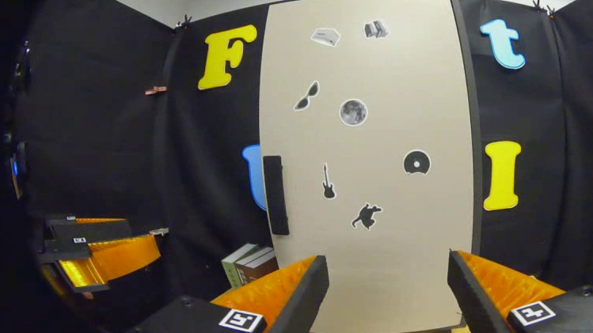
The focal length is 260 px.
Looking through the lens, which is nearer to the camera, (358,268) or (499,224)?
(358,268)

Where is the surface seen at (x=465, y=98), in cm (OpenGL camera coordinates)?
(26.6, 12.4, -32.7)

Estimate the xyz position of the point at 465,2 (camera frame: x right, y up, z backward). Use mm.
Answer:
(719, 883, -755)

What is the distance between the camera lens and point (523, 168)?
0.791 m

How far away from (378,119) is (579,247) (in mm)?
941

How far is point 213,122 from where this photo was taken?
1034 millimetres

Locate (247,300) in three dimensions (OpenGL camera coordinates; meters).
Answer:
(-0.029, -0.071, -0.106)

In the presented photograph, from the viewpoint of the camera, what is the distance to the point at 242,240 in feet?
3.383

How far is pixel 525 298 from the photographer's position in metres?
0.060

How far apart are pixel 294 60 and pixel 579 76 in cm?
97.6

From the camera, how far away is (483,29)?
745 millimetres

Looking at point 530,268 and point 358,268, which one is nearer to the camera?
point 358,268

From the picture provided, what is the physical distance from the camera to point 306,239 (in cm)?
42.7

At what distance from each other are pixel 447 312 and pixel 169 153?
3.788 ft

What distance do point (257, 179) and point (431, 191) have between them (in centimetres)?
70.5

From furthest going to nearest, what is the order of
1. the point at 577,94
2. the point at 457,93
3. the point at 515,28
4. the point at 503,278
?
1. the point at 515,28
2. the point at 577,94
3. the point at 457,93
4. the point at 503,278

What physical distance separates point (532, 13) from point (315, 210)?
1.351 metres

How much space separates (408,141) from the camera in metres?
0.371

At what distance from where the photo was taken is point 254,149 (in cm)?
96.5

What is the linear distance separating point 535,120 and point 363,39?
37.56 inches

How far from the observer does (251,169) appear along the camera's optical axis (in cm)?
97.4

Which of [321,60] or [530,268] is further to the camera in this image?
[530,268]

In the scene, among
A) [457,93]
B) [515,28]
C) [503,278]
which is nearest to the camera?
[503,278]
